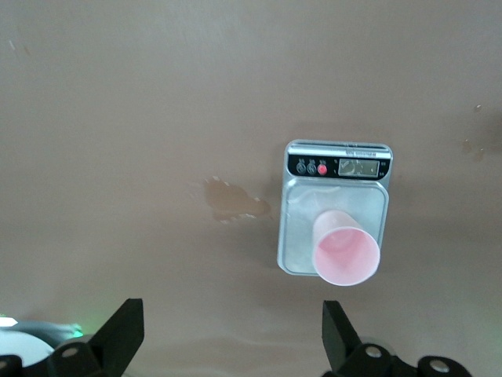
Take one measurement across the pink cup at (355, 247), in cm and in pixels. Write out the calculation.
Physical size ≈ 7.2 cm
Edges: (314, 247), (379, 247)
Apparent size = 379 - 314 = 65 px
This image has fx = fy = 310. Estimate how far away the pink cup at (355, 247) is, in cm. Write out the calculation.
Distance = focal length · physical size / apparent size = 310 · 7.2 / 65 = 34.3 cm
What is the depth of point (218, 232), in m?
0.48
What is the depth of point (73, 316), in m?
0.54
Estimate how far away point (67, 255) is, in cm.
50.5
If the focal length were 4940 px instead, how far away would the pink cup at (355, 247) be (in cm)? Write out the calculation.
Distance = focal length · physical size / apparent size = 4940 · 7.2 / 65 = 547.2 cm
